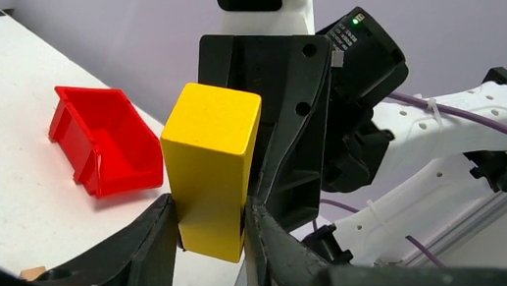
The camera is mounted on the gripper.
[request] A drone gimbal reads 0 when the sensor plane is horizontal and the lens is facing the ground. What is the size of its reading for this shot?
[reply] approximately 65 degrees
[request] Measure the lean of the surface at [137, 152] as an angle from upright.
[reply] approximately 4 degrees
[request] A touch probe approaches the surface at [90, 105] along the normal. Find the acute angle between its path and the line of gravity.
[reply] approximately 82 degrees
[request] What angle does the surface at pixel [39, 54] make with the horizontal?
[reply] approximately 0 degrees
